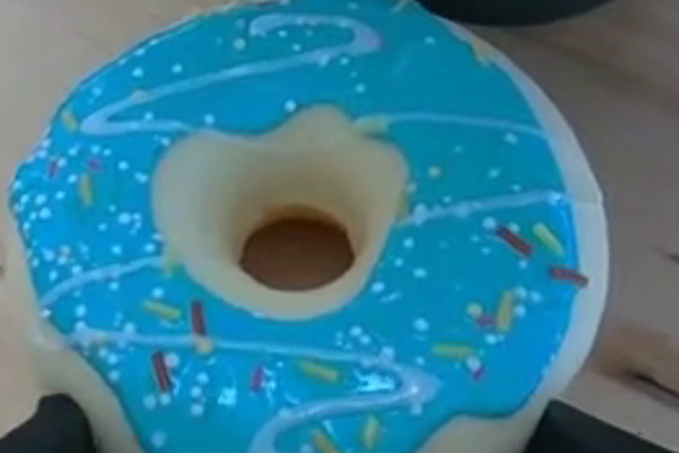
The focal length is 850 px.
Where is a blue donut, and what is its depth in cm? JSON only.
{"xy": [283, 407], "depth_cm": 9.4}
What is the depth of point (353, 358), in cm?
9.5
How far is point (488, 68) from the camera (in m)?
0.111
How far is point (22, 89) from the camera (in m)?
0.160
